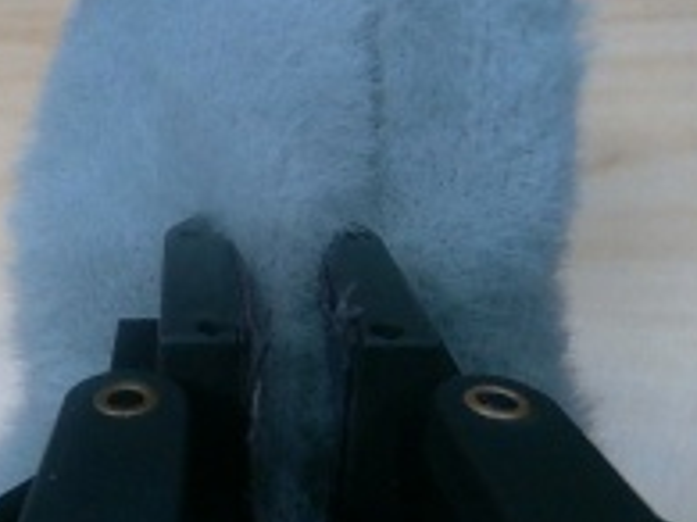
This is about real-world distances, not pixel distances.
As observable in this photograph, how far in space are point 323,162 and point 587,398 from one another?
0.350 feet

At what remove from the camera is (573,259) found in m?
0.20

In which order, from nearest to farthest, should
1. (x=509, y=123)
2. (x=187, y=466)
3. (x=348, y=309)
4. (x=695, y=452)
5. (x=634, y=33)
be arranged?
(x=187, y=466) < (x=348, y=309) < (x=509, y=123) < (x=695, y=452) < (x=634, y=33)

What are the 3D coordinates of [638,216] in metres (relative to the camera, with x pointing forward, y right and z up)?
(0.211, 0.070, 0.011)

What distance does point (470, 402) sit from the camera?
7.5 cm

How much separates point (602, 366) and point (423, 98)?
10.2 cm

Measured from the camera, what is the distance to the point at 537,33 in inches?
4.58

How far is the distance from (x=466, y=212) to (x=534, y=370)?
0.074ft

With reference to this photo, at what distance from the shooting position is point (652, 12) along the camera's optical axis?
0.26m

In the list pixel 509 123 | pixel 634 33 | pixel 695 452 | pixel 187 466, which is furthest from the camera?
pixel 634 33

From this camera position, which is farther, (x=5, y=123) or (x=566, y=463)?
(x=5, y=123)

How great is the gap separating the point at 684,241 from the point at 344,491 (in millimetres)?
150

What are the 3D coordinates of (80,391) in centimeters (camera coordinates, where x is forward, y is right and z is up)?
(7.0, -2.5, -1.2)

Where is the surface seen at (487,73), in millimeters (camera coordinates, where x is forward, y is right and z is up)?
(109, 18, 25)

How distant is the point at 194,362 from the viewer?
76 millimetres

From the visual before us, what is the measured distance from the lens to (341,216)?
9.9 centimetres

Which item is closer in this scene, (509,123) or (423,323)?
(423,323)

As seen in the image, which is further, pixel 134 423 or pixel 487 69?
pixel 487 69

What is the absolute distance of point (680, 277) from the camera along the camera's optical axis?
201 mm

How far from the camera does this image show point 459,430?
70mm

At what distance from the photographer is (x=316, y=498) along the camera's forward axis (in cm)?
8.6

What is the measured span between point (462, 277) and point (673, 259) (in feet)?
0.39

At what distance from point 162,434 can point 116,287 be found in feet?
0.14
